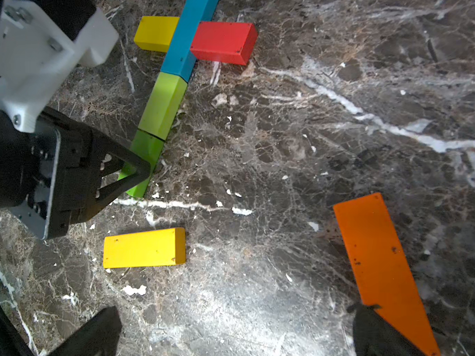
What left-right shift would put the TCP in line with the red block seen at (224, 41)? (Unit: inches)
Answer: Maybe 0.3 inches to the left.
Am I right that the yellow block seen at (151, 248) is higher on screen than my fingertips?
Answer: Yes.
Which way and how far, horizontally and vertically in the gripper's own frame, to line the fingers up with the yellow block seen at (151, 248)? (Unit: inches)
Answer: Aligning the claw with the yellow block seen at (151, 248) in the gripper's own frame takes 2.9 inches to the left and 2.1 inches down.
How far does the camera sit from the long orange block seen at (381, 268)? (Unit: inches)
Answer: Depth: 5.4 inches.
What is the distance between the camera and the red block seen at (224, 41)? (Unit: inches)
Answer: It's 8.4 inches away.
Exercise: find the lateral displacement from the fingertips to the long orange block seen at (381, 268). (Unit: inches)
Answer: 3.4 inches to the right, roughly.
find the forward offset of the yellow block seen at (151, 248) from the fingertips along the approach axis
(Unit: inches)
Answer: The yellow block seen at (151, 248) is 4.0 inches ahead.
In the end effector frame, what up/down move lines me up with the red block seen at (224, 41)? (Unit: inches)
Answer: 4.1 inches up in the tool frame.
